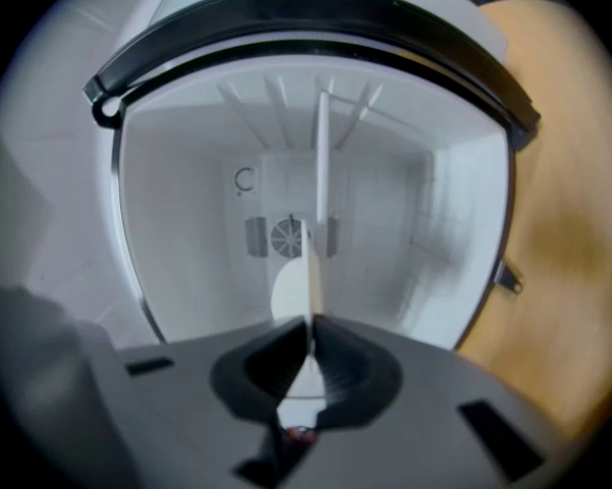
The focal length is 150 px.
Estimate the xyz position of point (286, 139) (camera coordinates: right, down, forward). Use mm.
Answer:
(-29, -155, 200)

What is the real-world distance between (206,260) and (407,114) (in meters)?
0.324

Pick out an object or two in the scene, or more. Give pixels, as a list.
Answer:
- plate [286,292]

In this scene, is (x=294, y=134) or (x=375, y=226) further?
(x=375, y=226)

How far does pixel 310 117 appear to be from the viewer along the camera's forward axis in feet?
0.447

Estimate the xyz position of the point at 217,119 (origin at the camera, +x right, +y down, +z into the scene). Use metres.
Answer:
(-0.093, -0.131, 0.121)

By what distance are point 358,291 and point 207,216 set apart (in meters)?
0.347

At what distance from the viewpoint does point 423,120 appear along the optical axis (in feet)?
0.353

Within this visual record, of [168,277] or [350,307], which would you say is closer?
[168,277]

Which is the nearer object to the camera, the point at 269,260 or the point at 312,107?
the point at 312,107

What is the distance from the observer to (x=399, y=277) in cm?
30.8

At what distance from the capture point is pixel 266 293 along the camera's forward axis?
34.8 cm

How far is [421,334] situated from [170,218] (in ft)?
1.420

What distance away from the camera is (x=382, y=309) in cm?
32.4

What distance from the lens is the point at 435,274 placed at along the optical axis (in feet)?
0.678

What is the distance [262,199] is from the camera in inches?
11.17

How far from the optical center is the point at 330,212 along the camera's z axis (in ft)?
0.949

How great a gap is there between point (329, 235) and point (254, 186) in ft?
0.576
